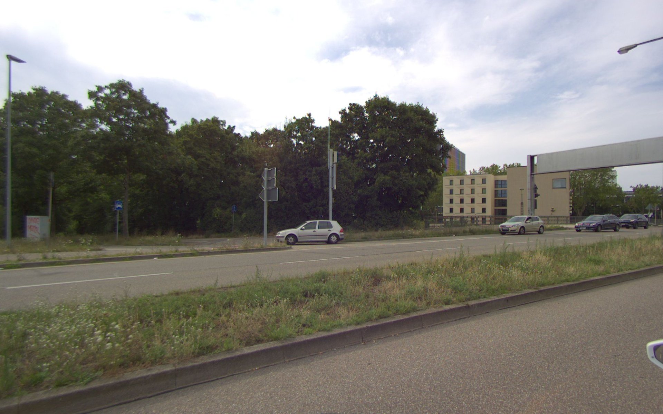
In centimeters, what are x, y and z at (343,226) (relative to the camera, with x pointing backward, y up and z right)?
(-2035, -97, 53)

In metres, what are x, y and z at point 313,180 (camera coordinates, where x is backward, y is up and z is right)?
(-27.82, 2.29, -1.65)

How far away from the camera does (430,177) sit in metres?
31.4

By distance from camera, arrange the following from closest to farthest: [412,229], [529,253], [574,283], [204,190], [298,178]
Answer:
[574,283], [529,253], [412,229], [298,178], [204,190]

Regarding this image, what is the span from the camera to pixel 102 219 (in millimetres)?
47878

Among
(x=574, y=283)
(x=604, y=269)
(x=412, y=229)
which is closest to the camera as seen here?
(x=574, y=283)

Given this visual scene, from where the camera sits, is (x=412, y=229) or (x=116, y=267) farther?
(x=412, y=229)

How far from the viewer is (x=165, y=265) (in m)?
8.93

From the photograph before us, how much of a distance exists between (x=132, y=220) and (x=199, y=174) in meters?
13.2

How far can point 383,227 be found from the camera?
29582 mm

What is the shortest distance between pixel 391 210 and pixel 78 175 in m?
31.3

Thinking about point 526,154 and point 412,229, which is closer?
point 412,229

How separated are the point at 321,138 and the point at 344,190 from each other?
17.9 feet

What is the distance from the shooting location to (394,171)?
2914 cm

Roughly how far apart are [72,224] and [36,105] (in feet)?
164

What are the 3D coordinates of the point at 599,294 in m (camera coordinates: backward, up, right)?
(-6.22, -1.50, 4.85)

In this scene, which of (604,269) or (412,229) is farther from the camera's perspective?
(412,229)

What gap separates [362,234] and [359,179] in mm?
8497

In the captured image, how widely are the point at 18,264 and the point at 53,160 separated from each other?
23248 mm

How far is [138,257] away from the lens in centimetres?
1096

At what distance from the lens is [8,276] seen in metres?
7.43

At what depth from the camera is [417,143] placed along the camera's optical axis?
29.9 m

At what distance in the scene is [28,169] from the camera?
28.5 m
